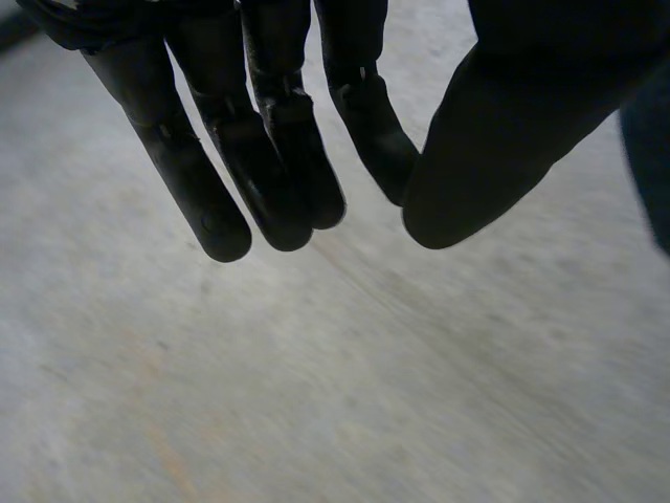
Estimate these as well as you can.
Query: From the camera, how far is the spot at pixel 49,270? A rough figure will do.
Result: Seen from the camera, the spot at pixel 49,270 lies at a depth of 0.70 m.
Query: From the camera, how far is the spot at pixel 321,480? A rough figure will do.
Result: Seen from the camera, the spot at pixel 321,480 lies at a depth of 0.48 m.
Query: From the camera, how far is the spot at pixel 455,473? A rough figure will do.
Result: Seen from the camera, the spot at pixel 455,473 lies at a depth of 0.46 m.
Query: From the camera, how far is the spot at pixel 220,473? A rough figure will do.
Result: Seen from the camera, the spot at pixel 220,473 lies at a depth of 0.50 m.
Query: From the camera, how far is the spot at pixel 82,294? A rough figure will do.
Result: Seen from the camera, the spot at pixel 82,294 lies at a depth of 0.67 m.
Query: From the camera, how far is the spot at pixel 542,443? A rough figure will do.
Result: Seen from the camera, the spot at pixel 542,443 lies at a depth of 0.47 m.
